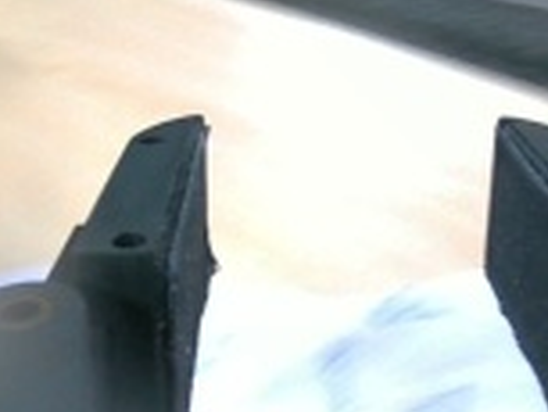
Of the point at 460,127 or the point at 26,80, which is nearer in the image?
the point at 460,127

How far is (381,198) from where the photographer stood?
35.9cm

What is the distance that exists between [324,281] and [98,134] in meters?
0.161

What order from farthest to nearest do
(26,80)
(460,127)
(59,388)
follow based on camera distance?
(26,80)
(460,127)
(59,388)

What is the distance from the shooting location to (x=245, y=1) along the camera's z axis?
0.490m

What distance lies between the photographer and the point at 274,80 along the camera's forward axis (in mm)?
430

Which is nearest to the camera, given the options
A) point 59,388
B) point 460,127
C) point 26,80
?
point 59,388

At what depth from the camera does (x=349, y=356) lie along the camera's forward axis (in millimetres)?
306

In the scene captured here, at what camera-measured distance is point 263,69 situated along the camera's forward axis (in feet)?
1.436

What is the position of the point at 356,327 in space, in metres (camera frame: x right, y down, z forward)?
(0.033, 0.047, 0.314)

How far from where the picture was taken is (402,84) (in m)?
0.412

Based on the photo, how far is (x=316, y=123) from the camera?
0.400 metres

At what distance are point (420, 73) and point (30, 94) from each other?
226 millimetres

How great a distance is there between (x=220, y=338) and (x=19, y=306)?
253 mm

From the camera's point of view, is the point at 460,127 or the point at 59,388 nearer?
the point at 59,388

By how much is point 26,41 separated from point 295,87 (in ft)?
0.628

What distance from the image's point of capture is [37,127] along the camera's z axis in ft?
1.418

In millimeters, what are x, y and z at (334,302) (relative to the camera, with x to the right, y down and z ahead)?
(25, 39, 324)

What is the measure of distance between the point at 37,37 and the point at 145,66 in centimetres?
9.0

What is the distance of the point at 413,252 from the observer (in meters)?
0.335

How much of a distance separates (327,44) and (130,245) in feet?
1.253

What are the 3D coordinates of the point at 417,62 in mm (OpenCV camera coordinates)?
(79, -79, 423)
